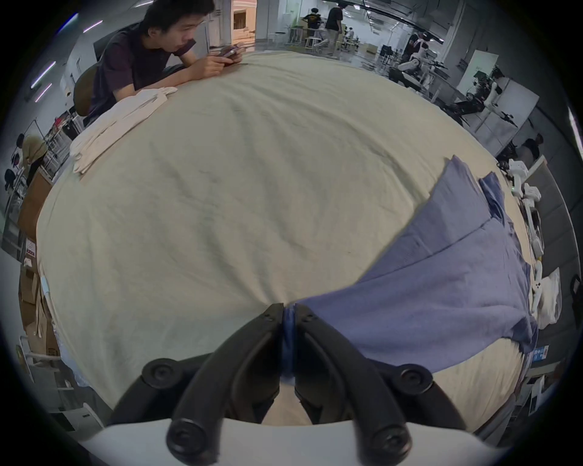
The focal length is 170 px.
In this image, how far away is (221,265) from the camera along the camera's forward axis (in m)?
0.12

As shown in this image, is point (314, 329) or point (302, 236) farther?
point (302, 236)

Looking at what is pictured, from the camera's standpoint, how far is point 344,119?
0.22m

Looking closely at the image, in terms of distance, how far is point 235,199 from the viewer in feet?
0.47

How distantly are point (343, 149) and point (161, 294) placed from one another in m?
0.23

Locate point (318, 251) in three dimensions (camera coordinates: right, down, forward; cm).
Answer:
(2.0, 1.4, 13.1)

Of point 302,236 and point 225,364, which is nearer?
point 225,364

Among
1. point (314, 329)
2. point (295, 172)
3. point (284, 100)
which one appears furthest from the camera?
point (284, 100)

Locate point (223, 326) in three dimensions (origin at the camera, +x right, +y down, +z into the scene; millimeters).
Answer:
(-48, 65, 104)

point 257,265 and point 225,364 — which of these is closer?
point 225,364

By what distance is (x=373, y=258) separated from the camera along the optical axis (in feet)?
0.44

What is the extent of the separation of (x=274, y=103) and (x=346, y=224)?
22.5 centimetres

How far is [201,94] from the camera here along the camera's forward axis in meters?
0.24

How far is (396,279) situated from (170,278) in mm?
187

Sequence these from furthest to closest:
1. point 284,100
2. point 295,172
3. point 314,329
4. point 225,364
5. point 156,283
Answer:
point 284,100
point 295,172
point 156,283
point 314,329
point 225,364

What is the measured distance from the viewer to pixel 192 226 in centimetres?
13.0

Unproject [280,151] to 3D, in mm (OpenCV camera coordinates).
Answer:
(-12, -89, 172)

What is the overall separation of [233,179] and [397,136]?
0.27 metres

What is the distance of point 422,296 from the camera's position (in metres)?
0.12

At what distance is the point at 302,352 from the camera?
7.6 centimetres

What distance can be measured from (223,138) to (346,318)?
0.741 feet

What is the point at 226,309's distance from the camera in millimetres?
109

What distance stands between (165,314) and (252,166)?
15.4 centimetres
